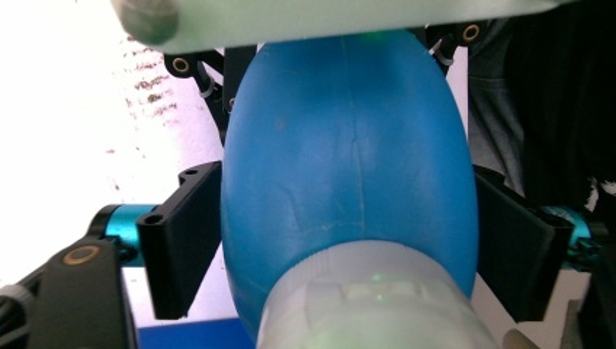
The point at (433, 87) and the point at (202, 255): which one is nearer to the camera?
point at (433, 87)
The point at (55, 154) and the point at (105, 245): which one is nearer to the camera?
point at (105, 245)
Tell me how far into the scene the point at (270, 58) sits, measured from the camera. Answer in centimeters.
7.1
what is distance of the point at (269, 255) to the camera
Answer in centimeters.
6.5
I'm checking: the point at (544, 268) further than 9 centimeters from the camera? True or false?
False.
